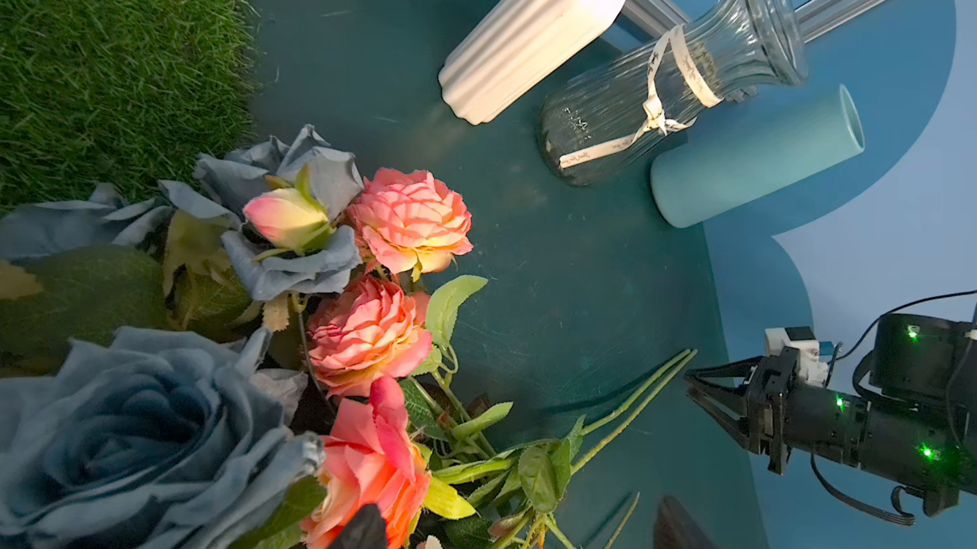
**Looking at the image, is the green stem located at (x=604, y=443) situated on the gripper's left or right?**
Right.

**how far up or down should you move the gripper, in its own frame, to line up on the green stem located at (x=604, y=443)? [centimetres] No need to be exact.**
Down by 23 cm.

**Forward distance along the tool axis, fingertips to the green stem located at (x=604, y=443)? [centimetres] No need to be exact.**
22 cm.

